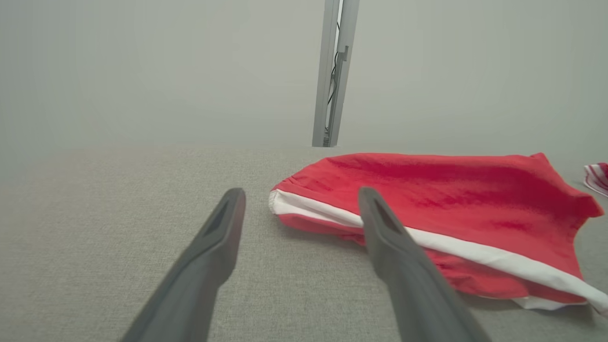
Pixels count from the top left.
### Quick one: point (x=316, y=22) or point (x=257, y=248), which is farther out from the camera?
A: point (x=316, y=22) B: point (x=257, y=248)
A

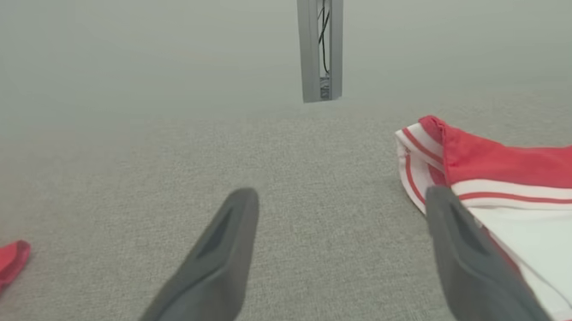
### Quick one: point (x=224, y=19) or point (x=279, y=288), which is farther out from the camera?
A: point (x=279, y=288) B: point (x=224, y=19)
B

